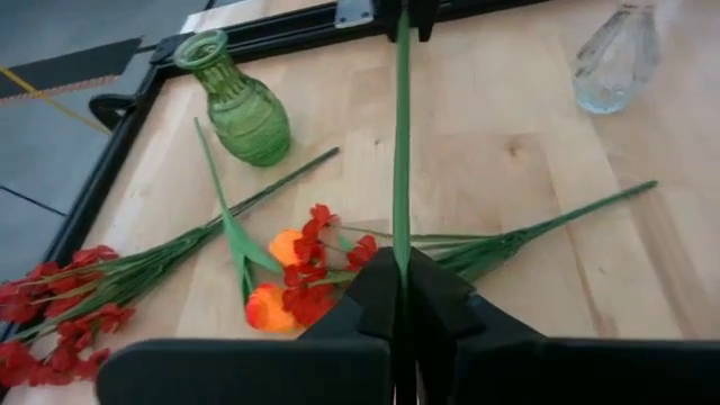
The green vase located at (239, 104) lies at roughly 33.8 cm from the camera.
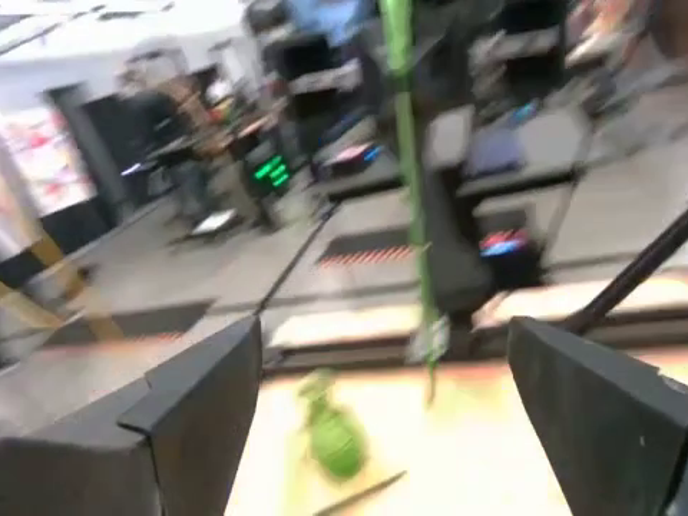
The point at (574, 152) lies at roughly 116.0 cm from the camera.
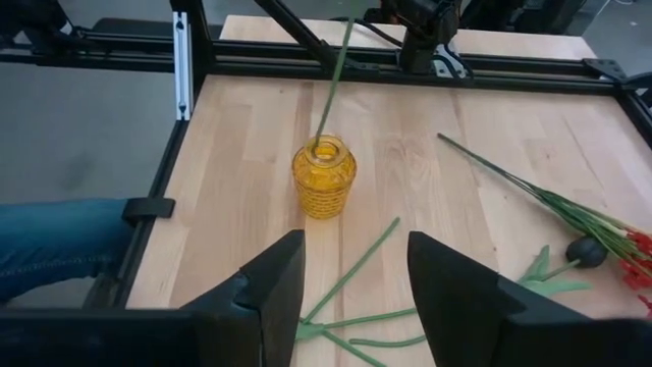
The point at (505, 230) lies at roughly 41.9 cm from the camera.
